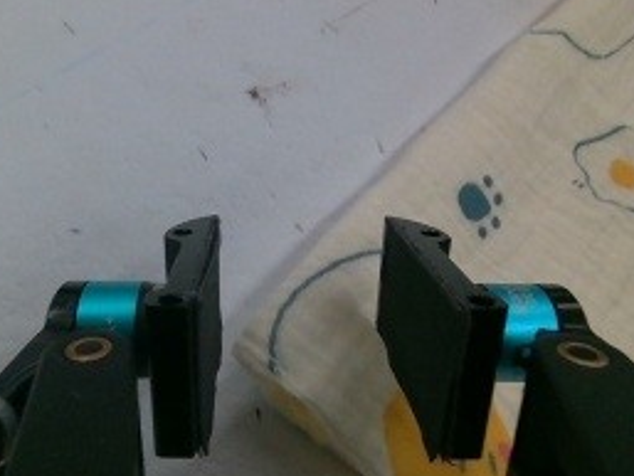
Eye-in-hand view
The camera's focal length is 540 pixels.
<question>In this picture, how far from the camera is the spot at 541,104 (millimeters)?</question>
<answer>179</answer>
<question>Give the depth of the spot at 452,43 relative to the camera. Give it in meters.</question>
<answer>0.190</answer>
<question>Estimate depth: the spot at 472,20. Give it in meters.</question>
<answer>0.199</answer>
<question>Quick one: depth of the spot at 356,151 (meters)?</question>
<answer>0.155</answer>
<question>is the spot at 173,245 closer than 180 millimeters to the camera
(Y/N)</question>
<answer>Y</answer>
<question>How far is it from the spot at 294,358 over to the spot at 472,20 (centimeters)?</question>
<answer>14.9</answer>
